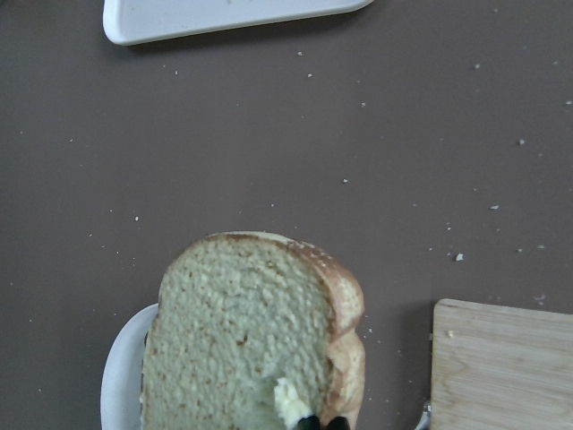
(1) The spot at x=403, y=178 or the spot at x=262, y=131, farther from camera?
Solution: The spot at x=262, y=131.
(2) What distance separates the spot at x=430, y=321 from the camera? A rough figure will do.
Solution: Around 26cm.
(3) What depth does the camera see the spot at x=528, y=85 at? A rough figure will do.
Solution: Around 24cm.
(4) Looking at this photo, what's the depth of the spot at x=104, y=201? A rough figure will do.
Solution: Around 43cm.
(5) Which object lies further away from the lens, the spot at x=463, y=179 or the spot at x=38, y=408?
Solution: The spot at x=38, y=408.
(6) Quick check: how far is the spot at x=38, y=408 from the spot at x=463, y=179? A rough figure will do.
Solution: Around 52cm.
